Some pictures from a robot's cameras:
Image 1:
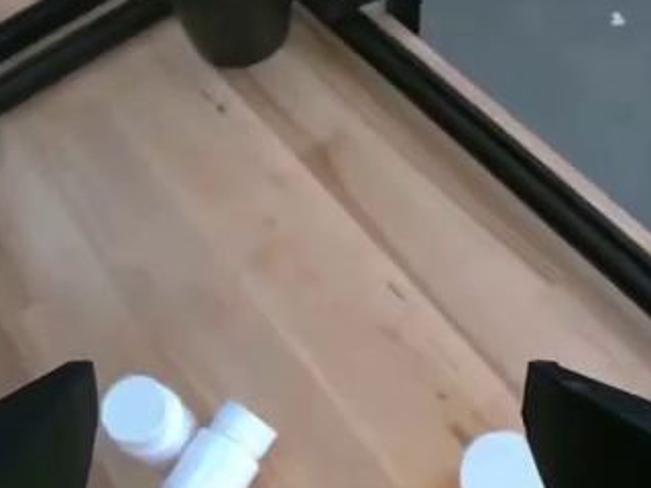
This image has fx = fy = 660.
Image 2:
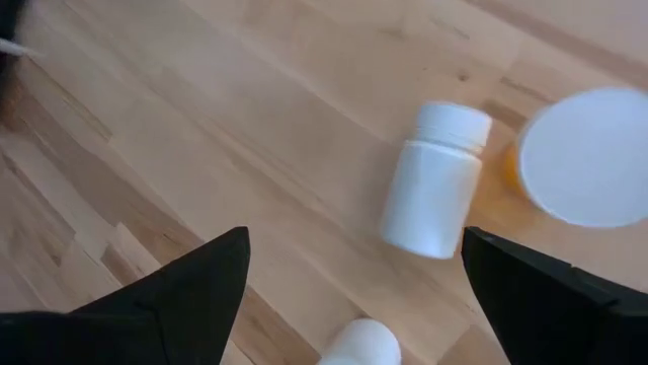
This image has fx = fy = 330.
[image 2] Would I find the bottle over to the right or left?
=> right
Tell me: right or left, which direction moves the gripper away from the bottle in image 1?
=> right
